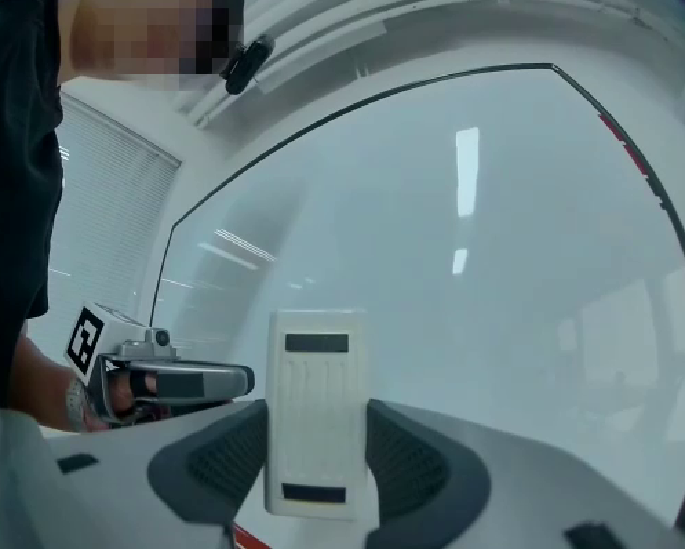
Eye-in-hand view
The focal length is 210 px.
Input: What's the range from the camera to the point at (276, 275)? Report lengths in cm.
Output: 31.7cm
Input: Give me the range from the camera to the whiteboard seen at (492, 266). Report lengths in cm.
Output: 19.2cm
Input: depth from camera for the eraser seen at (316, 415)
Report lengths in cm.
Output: 8.3cm
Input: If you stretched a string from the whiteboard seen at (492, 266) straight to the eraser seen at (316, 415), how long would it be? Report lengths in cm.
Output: 21.0cm
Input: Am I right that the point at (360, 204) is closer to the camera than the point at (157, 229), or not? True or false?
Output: true
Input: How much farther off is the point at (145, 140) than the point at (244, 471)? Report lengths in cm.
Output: 74.6cm
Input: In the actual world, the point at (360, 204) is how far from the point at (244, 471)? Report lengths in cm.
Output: 29.9cm
